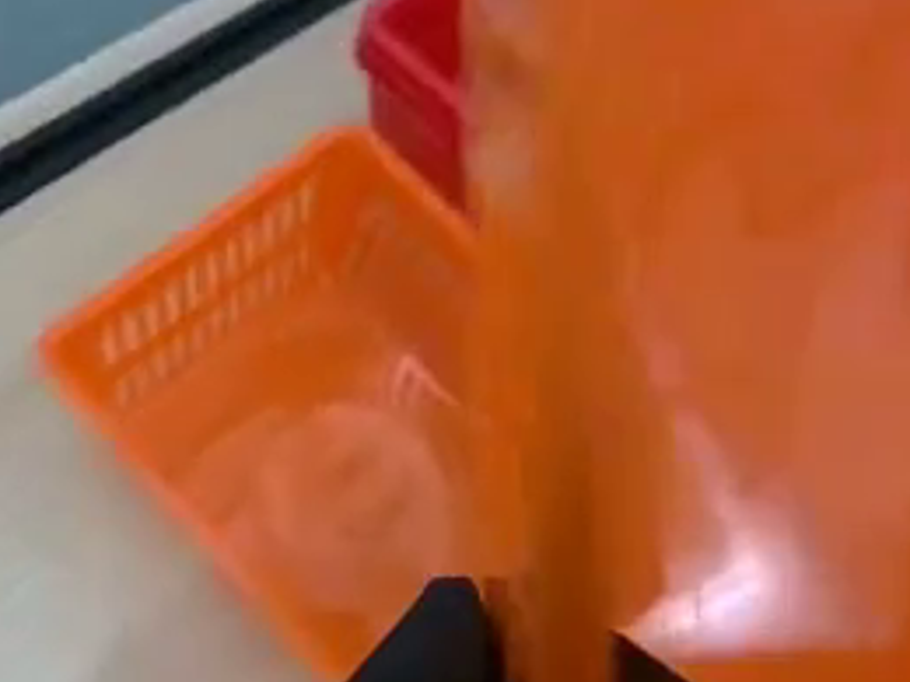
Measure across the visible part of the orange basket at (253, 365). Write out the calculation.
Actual span ≈ 11.7 cm
Edge pixels: (192, 231), (461, 529)
Span in the image = √((461 - 192)² + (529 - 231)²) = 401 px
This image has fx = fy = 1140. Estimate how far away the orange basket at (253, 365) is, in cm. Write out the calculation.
Depth = focal length × actual span / span in the image = 1140 × 11.7 / 401 = 33.3 cm
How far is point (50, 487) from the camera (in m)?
0.321
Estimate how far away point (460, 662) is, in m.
0.085
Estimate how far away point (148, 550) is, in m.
0.321
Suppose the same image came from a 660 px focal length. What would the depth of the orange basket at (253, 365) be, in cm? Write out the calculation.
Depth = focal length × actual span / span in the image = 660 × 11.7 / 401 = 19.3 cm
